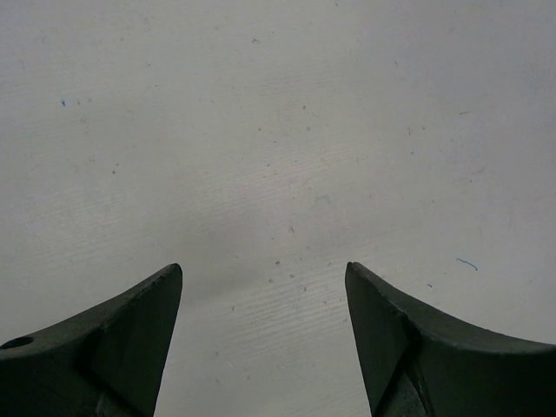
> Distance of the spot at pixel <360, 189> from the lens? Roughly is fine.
Somewhere near 29 centimeters.
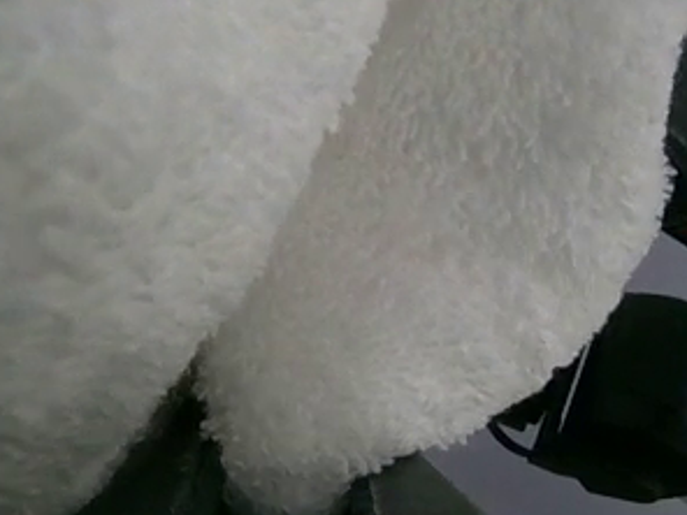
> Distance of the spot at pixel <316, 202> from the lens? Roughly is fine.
Somewhere near 12 centimeters.
